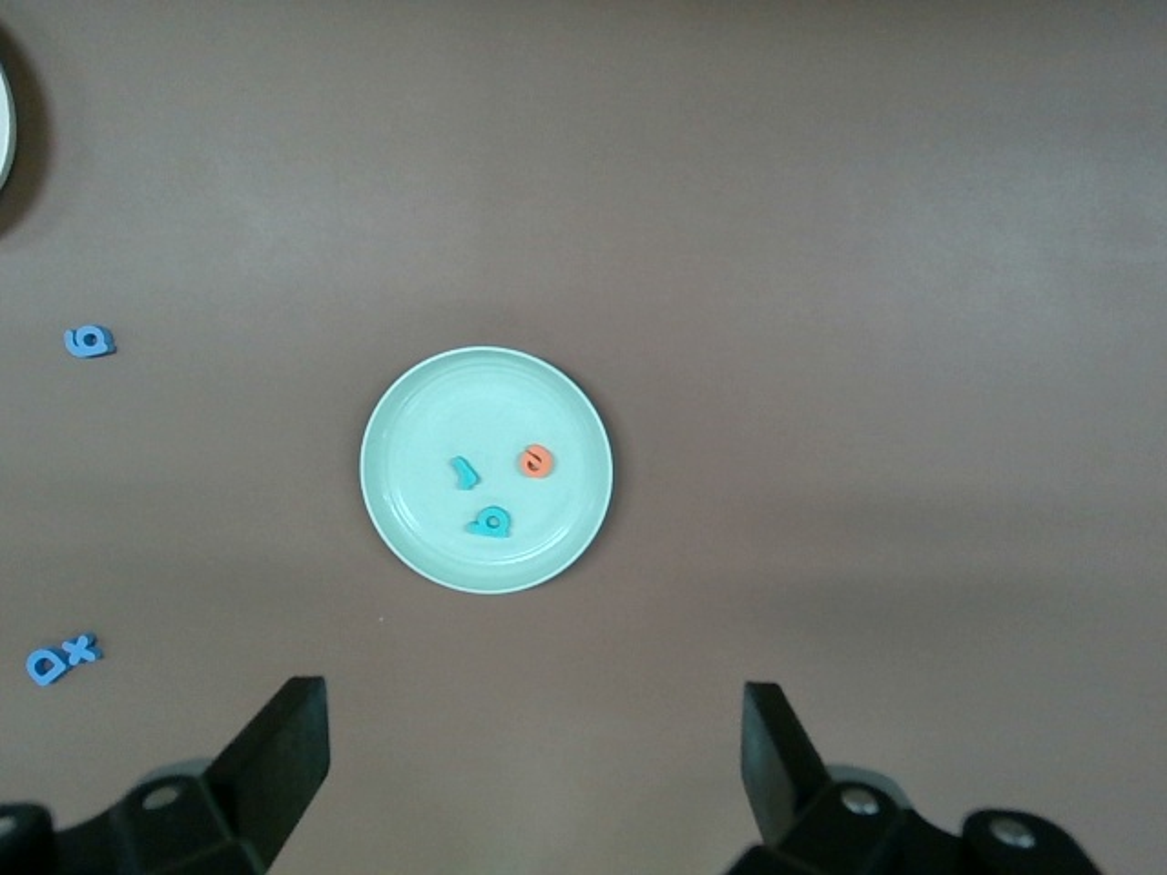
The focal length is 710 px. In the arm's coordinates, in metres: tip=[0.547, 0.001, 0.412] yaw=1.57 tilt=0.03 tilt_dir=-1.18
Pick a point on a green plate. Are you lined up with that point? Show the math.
Green plate: at (416, 511)
Spot straight below the gripper: (585, 450)
Error right in the picture ~ -0.140 m
Error up in the picture ~ -0.051 m
Picture right, in the arm's axes = (cos(yaw), sin(yaw)) = (cos(1.57), sin(1.57)) = (0.001, 1.000)
Picture up, in the arm's axes = (-sin(yaw), cos(yaw)) = (-1.000, 0.001)
Move = error right * picture right + error up * picture up = -0.140 * (0.001, 1.000) + (-0.051) * (-1.000, 0.001) = (0.051, -0.140) m
New position = tip + move = (0.547, 0.001) + (0.051, -0.140) = (0.598, -0.139) m
Length of the move = sqrt(0.051**2 + (-0.140)**2) = 0.149 m
Lined up (within 0.02 m)? 0.149 >= 0.02, so no
